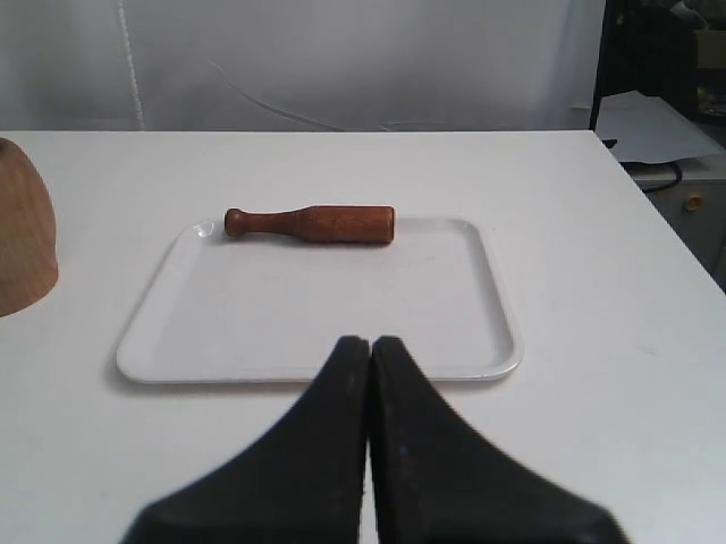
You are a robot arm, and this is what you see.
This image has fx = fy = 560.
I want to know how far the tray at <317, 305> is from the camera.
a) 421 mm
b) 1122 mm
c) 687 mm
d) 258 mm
a)
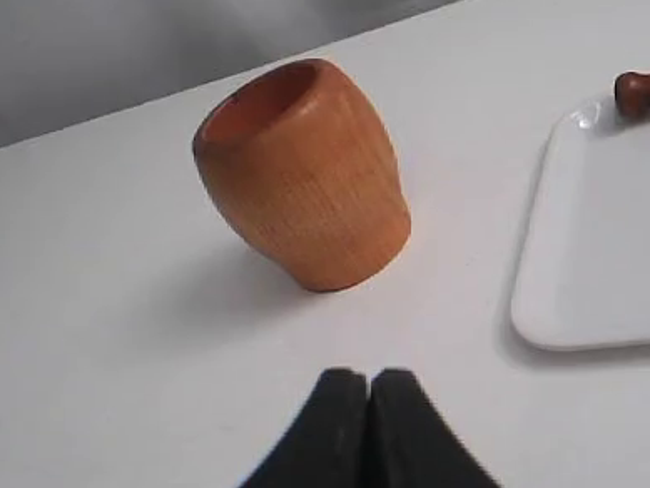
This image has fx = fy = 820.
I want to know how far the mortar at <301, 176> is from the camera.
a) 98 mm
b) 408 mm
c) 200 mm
b)
